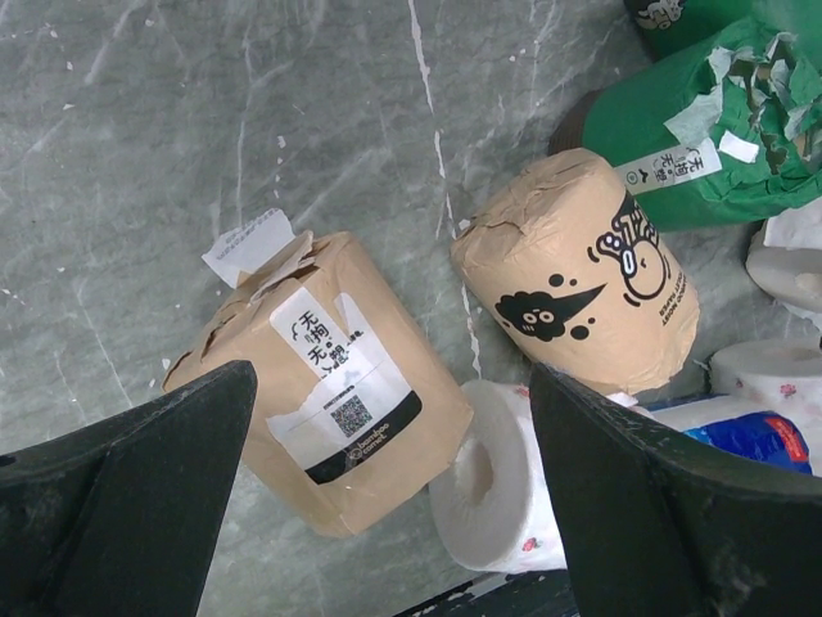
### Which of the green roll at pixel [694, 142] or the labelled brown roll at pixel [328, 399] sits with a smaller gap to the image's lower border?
the labelled brown roll

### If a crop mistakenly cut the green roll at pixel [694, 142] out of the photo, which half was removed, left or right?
right

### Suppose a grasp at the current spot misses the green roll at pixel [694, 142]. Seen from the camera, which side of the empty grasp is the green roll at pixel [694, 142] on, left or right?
right

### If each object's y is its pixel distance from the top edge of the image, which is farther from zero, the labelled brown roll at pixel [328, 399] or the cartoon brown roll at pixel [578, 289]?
the labelled brown roll

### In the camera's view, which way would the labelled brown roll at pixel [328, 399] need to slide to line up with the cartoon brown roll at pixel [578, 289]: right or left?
right

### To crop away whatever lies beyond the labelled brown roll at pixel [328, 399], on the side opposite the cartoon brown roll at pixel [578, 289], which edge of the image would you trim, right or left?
left

